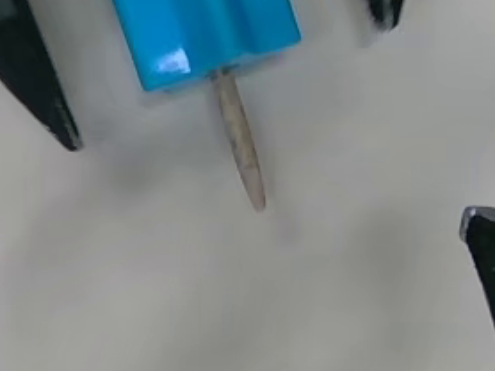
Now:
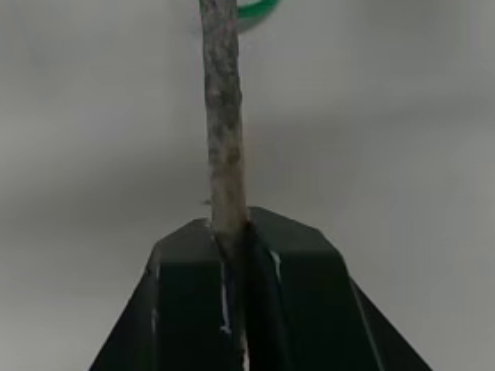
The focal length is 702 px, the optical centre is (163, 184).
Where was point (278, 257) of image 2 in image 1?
on the gripper
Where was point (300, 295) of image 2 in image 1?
on the gripper
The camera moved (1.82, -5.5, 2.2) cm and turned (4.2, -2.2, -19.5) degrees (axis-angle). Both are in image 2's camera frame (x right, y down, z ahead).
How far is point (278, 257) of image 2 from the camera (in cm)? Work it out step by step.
Match in image 1: it moves with the camera, so can't triangulate
Depth ≈ 7.6 cm
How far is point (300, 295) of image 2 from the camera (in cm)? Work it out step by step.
Match in image 1: it moves with the camera, so can't triangulate
Depth ≈ 7.1 cm
